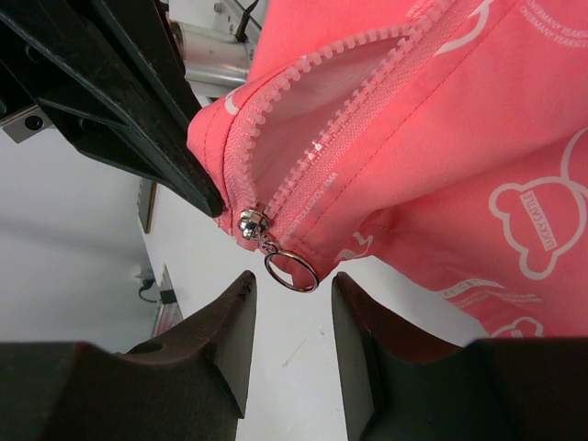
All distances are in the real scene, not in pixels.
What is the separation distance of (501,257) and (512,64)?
2.33 inches

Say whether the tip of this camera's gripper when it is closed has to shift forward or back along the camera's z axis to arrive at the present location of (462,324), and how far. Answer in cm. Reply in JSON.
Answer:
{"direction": "forward", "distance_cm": 5.5}

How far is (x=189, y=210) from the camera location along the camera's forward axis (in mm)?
582

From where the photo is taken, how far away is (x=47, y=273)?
91.4 cm

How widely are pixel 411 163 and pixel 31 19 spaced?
11.0cm

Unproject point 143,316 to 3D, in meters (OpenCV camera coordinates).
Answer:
(-0.510, 0.309, 1.186)

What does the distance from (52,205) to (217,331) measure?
0.903m

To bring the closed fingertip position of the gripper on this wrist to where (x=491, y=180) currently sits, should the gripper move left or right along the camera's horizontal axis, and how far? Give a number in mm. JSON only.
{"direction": "right", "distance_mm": 62}

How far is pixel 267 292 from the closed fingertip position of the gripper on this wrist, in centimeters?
24.7

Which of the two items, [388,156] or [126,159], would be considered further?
[126,159]

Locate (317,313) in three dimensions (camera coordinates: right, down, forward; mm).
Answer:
(17, 80, 317)

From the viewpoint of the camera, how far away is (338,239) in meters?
0.107

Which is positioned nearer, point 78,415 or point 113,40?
point 78,415

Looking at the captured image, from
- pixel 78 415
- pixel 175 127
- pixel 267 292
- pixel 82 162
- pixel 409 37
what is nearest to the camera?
pixel 78 415

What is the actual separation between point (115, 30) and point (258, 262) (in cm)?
31.1

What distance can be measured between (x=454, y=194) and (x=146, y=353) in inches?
3.84

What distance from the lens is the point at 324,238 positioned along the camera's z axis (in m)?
0.104

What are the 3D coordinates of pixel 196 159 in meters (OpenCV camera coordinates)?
(-0.031, -0.019, 0.109)

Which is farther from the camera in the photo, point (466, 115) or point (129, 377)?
point (466, 115)

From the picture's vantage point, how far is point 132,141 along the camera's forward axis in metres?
0.123

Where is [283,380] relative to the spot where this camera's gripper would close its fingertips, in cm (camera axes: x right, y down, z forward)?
(-1.3, 14.0, 22.4)

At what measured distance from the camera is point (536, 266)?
11.5cm

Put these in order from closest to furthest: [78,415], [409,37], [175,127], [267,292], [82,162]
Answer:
[78,415], [409,37], [175,127], [267,292], [82,162]

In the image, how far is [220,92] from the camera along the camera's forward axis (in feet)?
1.257

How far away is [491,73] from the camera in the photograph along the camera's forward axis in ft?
0.311

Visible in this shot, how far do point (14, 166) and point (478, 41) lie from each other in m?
0.885

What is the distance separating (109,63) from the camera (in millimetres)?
104
